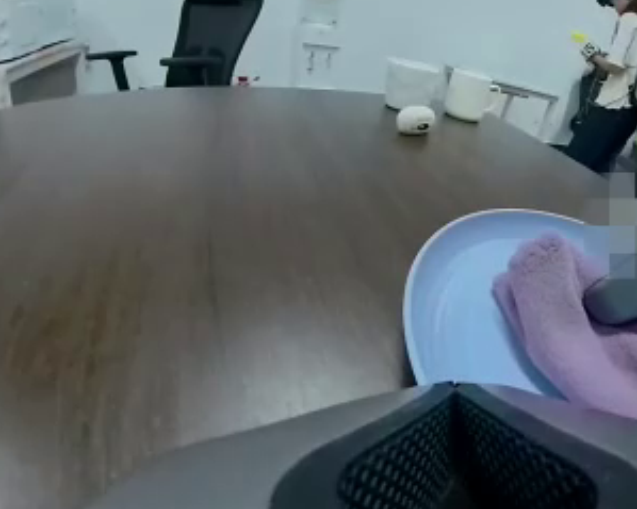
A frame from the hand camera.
distance camera the plate seen at column 459, row 314
Around 17.5cm.
The surface at column 282, row 367 and the surface at column 318, row 175: how much farther off is the second one?
It's 16.5cm deeper.
distance the plate seen at column 459, row 314 and the surface at column 512, row 320
Straight line: 3.3cm.
How far is the surface at column 197, row 41 away from the surface at column 282, row 367?
Around 192.1cm, point to point.
What's the camera depth reading for the surface at column 378, row 231?
It's 25.6cm away.
